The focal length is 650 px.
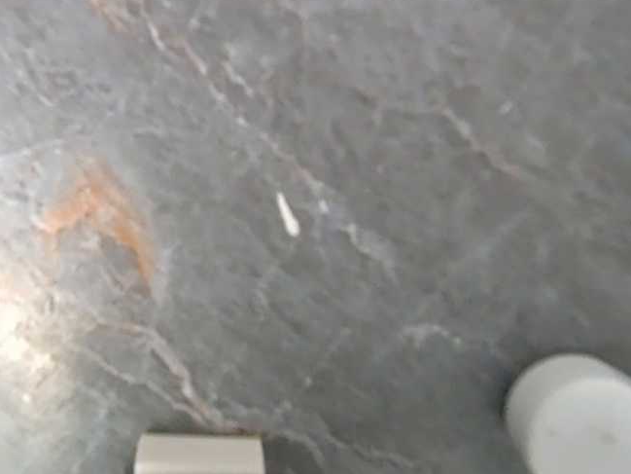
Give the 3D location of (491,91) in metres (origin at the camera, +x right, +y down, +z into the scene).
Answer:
(0.022, -0.018, 0.087)

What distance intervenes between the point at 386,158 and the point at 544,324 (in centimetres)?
3.1

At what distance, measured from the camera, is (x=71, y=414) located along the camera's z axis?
9.4 centimetres

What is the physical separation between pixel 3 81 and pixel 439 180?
0.059 meters

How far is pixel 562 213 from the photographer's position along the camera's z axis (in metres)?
0.093

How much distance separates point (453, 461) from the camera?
4.01 inches

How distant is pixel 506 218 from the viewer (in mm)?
92

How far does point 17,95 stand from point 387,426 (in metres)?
0.067

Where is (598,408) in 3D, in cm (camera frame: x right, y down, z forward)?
(3.4, 1.9, 9.2)

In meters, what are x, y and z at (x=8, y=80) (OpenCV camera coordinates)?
(-0.041, -0.019, 0.080)

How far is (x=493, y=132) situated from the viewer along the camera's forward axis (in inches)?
3.50

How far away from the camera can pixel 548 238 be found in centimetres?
9.4

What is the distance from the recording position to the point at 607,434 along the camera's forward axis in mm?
93

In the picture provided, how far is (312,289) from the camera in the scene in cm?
9.2

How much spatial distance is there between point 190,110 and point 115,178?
0.013 meters

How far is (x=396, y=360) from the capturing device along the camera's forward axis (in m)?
0.097
